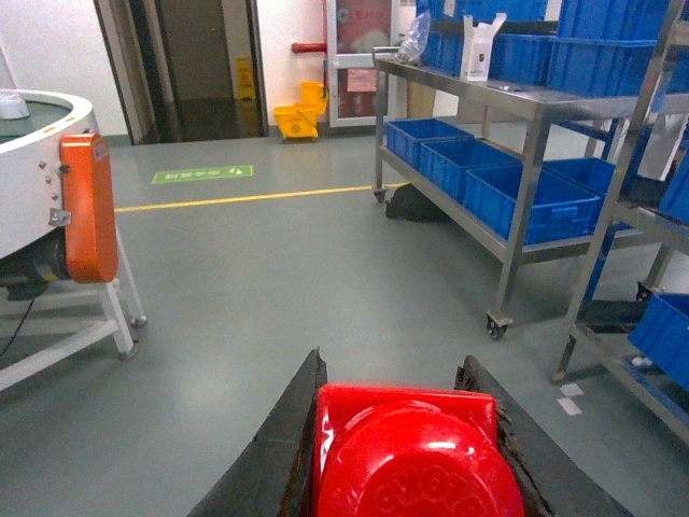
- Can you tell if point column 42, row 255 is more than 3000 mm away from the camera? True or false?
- False
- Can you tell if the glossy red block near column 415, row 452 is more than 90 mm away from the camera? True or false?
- False
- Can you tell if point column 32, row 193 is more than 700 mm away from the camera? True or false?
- True
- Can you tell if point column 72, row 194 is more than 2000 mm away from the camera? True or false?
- False
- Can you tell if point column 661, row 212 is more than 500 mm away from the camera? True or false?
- True
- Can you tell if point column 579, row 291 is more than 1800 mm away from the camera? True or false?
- False
